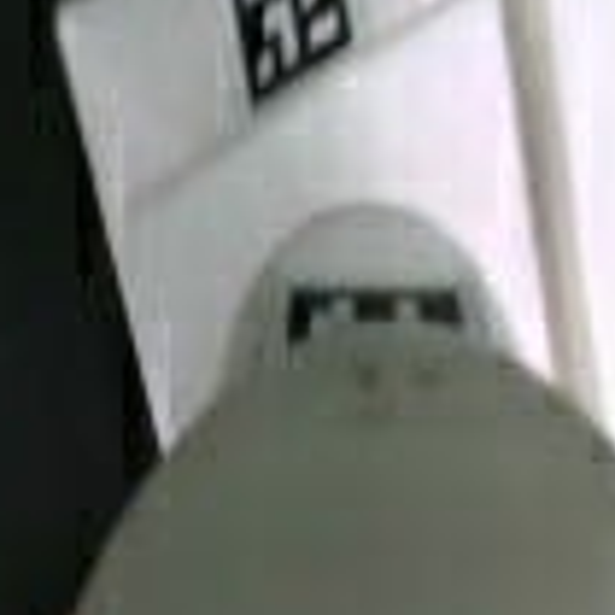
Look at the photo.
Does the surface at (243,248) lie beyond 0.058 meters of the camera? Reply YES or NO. YES
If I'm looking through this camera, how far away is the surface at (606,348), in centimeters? 18
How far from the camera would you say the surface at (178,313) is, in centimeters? 14
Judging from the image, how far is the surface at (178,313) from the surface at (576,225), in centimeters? 8
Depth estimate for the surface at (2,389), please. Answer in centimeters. 20
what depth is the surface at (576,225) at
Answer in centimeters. 17
